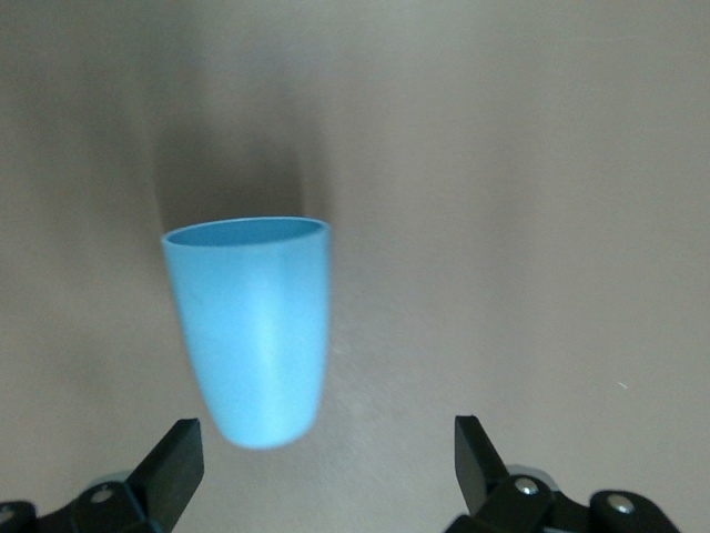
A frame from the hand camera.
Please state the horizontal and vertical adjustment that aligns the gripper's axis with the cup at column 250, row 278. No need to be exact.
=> Left by 3 centimeters and up by 5 centimeters
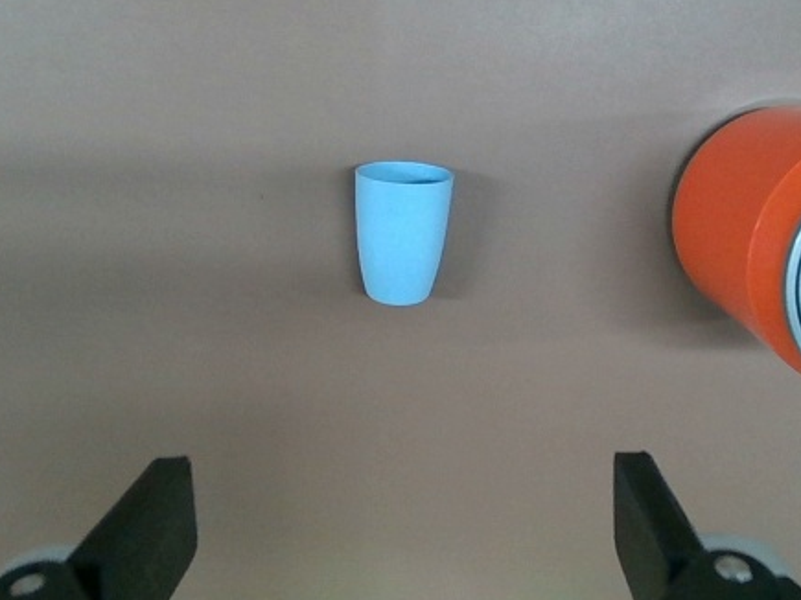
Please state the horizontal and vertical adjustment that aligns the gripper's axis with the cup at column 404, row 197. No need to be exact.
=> Left by 2 centimeters and up by 2 centimeters
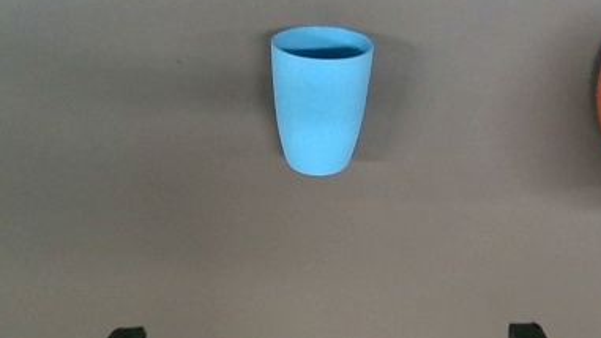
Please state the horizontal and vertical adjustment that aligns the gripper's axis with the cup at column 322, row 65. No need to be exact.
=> Left by 2 centimeters and up by 6 centimeters
